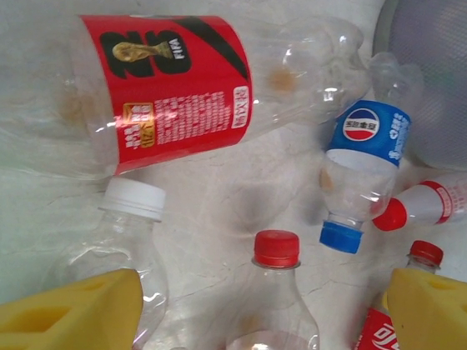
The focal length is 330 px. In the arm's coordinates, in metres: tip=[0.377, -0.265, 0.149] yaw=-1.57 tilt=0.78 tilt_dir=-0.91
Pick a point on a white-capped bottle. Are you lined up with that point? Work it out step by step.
White-capped bottle: at (126, 237)
Spot straight below the gripper: (132, 222)
Error right in the image: about -0.003 m
Error up in the image: about -0.009 m
Image right, in the arm's axes = (cos(yaw), sin(yaw)) = (cos(-1.57), sin(-1.57)) = (0.001, -1.000)
Image up, in the arm's axes = (-sin(yaw), cos(yaw)) = (1.000, 0.001)
Move = error right * image right + error up * image up = -0.003 * (0.001, -1.000) + (-0.009) * (1.000, 0.001) = (-0.009, 0.003) m
Goal = tip + move = (0.377, -0.265) + (-0.009, 0.003) = (0.368, -0.262) m
Length of the move = sqrt((-0.009)^2 + 0.003^2) = 0.009 m
Lined up (within 0.02 m)? 0.009 < 0.02, so yes
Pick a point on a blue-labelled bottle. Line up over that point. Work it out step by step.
Blue-labelled bottle: at (364, 133)
Spot straight below the gripper: (132, 222)
Error right in the image: about 0.149 m
Error up in the image: about 0.054 m
Image right, in the arm's axes = (cos(yaw), sin(yaw)) = (cos(-1.57), sin(-1.57)) = (0.001, -1.000)
Image up, in the arm's axes = (-sin(yaw), cos(yaw)) = (1.000, 0.001)
Move = error right * image right + error up * image up = 0.149 * (0.001, -1.000) + 0.054 * (1.000, 0.001) = (0.054, -0.149) m
Goal = tip + move = (0.377, -0.265) + (0.054, -0.149) = (0.431, -0.414) m
Length of the move = sqrt(0.054^2 + (-0.149)^2) = 0.158 m
Lined up to begin with (within 0.02 m)? 0.158 >= 0.02, so no
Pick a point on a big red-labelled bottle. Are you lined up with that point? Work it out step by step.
Big red-labelled bottle: at (167, 86)
Spot straight below the gripper: (132, 222)
Error right in the image: about -0.007 m, after correcting for the viewing angle (in raw pixels, the point is right of the landing spot)
Error up in the image: about 0.065 m
Image right, in the arm's axes = (cos(yaw), sin(yaw)) = (cos(-1.57), sin(-1.57)) = (0.001, -1.000)
Image up, in the arm's axes = (-sin(yaw), cos(yaw)) = (1.000, 0.001)
Move = error right * image right + error up * image up = -0.007 * (0.001, -1.000) + 0.065 * (1.000, 0.001) = (0.065, 0.007) m
Goal = tip + move = (0.377, -0.265) + (0.065, 0.007) = (0.442, -0.258) m
Length of the move = sqrt(0.065^2 + 0.007^2) = 0.065 m
Lined up (within 0.02 m)? 0.065 >= 0.02, so no
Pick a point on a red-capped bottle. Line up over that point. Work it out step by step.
Red-capped bottle: at (275, 248)
Spot straight below the gripper: (132, 222)
Error right in the image: about 0.075 m
Error up in the image: about -0.020 m
Image right, in the arm's axes = (cos(yaw), sin(yaw)) = (cos(-1.57), sin(-1.57)) = (0.001, -1.000)
Image up, in the arm's axes = (-sin(yaw), cos(yaw)) = (1.000, 0.001)
Move = error right * image right + error up * image up = 0.075 * (0.001, -1.000) + (-0.020) * (1.000, 0.001) = (-0.020, -0.075) m
Goal = tip + move = (0.377, -0.265) + (-0.020, -0.075) = (0.357, -0.340) m
Length of the move = sqrt((-0.020)^2 + (-0.075)^2) = 0.078 m
Lined up to begin with (within 0.02 m)? 0.078 >= 0.02, so no
